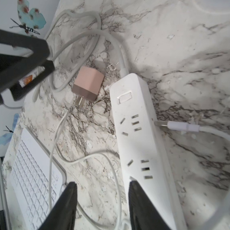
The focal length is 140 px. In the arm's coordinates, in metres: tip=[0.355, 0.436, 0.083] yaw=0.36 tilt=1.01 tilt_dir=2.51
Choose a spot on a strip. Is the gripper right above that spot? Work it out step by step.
Strip: at (137, 128)
Spot straight below the gripper: (144, 181)
Error right in the picture ≈ 0.010 m (measured in the arm's xy plane; from this camera angle, the point appears left of the landing spot)
Error up in the picture ≈ 0.047 m
Picture right, in the arm's axes = (cos(yaw), sin(yaw)) = (cos(0.36), sin(0.36)) = (0.936, 0.352)
Picture up, in the arm's axes = (-sin(yaw), cos(yaw)) = (-0.352, 0.936)
Move = error right × picture right + error up × picture up = 0.010 × (0.936, 0.352) + 0.047 × (-0.352, 0.936) = (-0.007, 0.048) m
Goal = tip + move = (0.355, 0.436) + (-0.007, 0.048) = (0.348, 0.484) m
Length of the move = √((-0.007)² + 0.048²) = 0.049 m
Lined up (within 0.02 m)? 0.049 ≥ 0.02, so no
